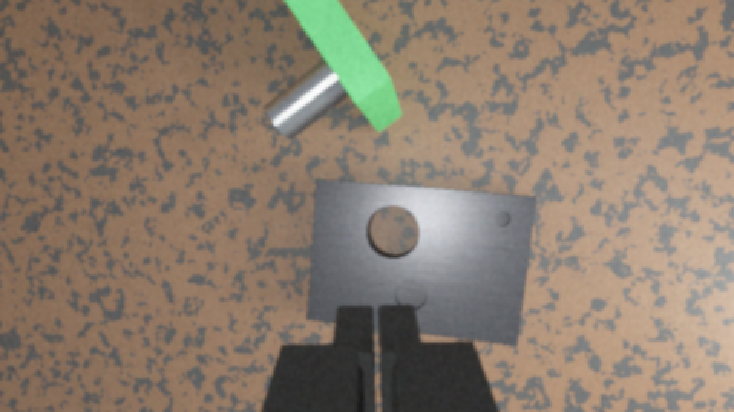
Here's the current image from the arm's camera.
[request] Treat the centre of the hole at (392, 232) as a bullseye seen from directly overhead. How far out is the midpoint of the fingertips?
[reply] approximately 0.6 inches
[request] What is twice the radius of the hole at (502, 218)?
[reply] approximately 0.4 inches
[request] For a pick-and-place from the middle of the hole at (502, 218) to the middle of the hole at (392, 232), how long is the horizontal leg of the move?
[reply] approximately 3.2 inches
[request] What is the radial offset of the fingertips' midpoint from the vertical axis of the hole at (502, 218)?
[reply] approximately 2.8 inches
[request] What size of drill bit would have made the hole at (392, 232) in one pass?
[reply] approximately 1.6 inches
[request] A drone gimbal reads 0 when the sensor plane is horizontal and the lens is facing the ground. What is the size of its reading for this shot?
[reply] approximately 8 degrees
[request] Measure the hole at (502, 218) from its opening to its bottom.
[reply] approximately 0.3 inches
